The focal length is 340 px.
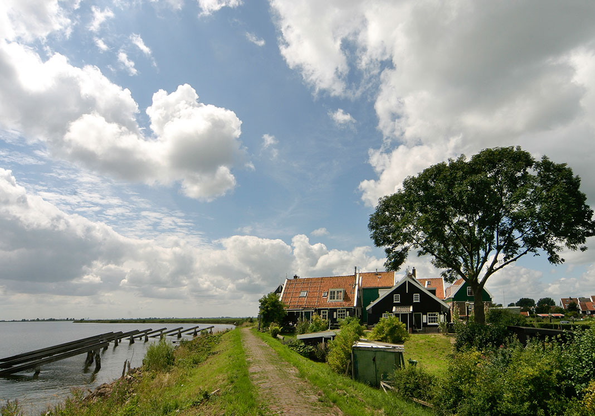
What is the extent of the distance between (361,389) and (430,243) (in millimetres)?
18929

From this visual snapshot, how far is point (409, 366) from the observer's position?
676 inches

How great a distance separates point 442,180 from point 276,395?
2368cm

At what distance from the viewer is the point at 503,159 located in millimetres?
28688

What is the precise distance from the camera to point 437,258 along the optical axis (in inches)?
1286

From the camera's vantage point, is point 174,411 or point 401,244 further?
point 401,244

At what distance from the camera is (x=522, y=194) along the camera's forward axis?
26.6 meters

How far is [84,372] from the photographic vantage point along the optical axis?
3134cm

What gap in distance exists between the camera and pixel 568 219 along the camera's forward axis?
25641 millimetres

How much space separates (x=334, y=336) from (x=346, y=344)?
6.84 meters

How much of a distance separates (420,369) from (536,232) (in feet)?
58.0

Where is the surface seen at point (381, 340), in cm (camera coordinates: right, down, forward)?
(684, 1072, 2791)

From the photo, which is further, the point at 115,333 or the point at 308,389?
the point at 115,333

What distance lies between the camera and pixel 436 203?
30000 mm

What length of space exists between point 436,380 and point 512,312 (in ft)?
101

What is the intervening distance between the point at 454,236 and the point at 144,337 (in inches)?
2539

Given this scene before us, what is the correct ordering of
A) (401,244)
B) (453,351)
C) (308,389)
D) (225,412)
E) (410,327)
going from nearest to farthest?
(225,412) → (308,389) → (453,351) → (401,244) → (410,327)

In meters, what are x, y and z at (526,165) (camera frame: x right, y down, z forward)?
(18.77, -3.50, 28.28)

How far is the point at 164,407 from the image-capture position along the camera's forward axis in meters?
13.8

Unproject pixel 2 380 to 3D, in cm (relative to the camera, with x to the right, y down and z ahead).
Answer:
(-2314, 1348, 2703)

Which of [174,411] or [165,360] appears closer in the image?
[174,411]

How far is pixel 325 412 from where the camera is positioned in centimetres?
1163

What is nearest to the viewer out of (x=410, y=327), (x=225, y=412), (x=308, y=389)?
(x=225, y=412)
